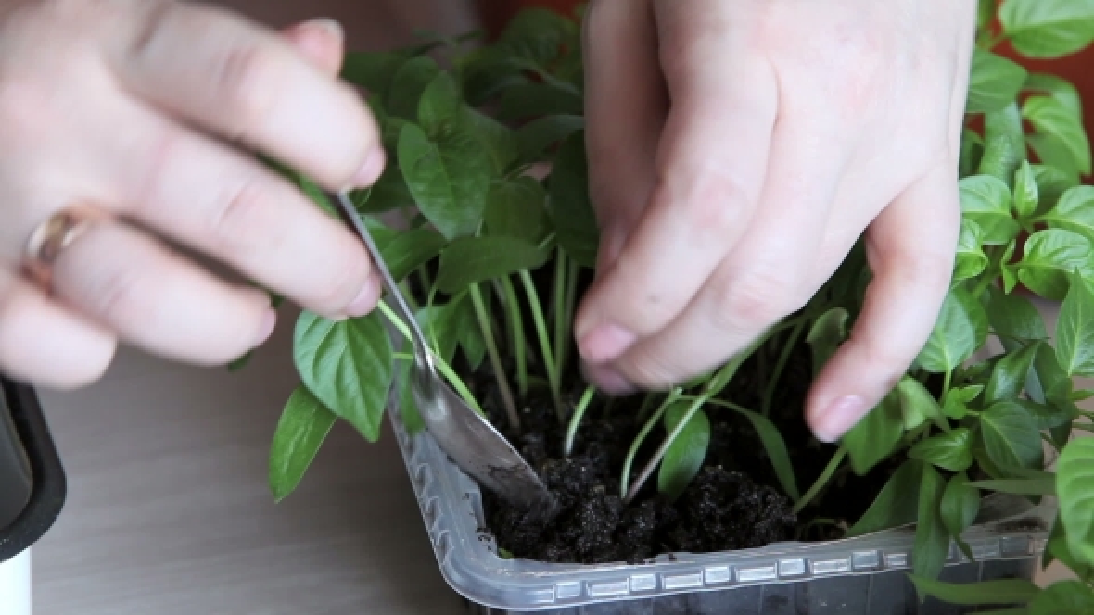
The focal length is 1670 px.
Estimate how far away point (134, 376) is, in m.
0.54
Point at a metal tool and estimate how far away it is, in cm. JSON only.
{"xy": [455, 410], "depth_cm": 41.8}
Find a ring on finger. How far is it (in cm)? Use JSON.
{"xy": [56, 239], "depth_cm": 32.0}
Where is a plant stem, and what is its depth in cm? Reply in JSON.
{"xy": [544, 343], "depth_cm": 46.6}
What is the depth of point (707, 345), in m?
0.37
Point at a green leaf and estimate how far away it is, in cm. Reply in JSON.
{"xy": [573, 202], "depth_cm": 43.3}
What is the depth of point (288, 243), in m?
0.33
